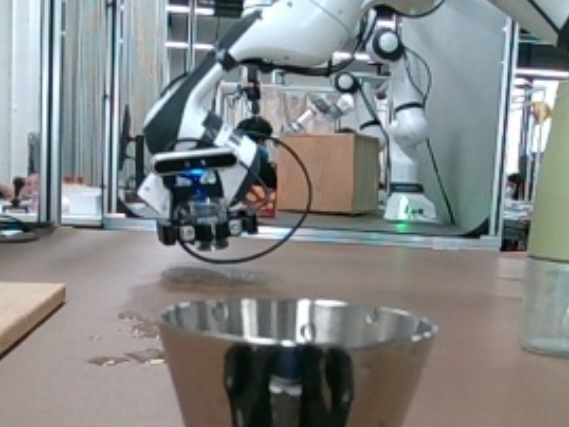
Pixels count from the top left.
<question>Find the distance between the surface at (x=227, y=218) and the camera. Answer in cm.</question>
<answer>103.9 cm</answer>
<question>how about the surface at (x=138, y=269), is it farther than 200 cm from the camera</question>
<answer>No</answer>
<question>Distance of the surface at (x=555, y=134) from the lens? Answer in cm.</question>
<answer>71.8 cm</answer>
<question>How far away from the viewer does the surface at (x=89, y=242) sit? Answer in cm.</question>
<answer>157.8 cm</answer>
